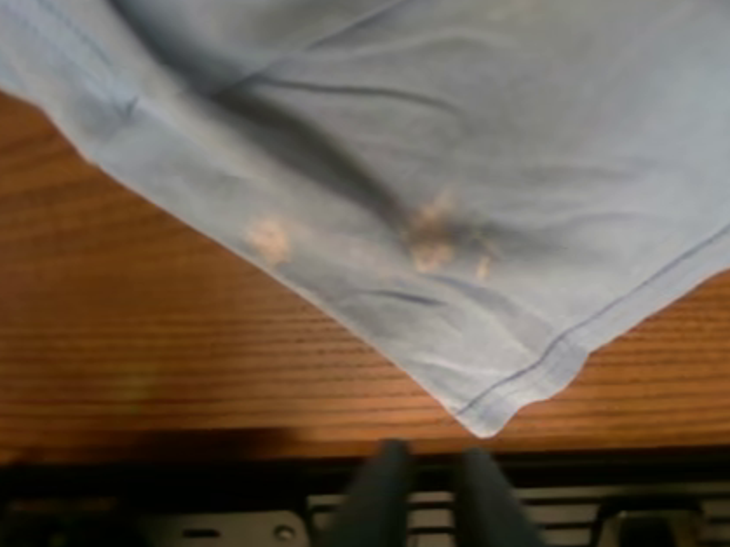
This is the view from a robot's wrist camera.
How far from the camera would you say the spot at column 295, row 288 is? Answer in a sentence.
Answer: The camera sees the spot at column 295, row 288 at a depth of 7.7 inches.
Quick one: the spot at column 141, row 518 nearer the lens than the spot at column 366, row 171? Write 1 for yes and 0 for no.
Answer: 0
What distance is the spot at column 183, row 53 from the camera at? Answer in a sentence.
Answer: The distance from the camera to the spot at column 183, row 53 is 5.9 inches.
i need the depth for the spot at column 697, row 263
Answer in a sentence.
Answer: The scene depth at the spot at column 697, row 263 is 7.0 inches.
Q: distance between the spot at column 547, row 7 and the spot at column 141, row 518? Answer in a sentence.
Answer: The direct distance between the spot at column 547, row 7 and the spot at column 141, row 518 works out to 9.5 inches.
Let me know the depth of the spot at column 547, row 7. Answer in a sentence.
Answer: The spot at column 547, row 7 lies at roughly 5.4 inches from the camera.
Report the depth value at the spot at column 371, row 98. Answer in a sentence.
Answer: From the lens, the spot at column 371, row 98 is about 6.2 inches away.
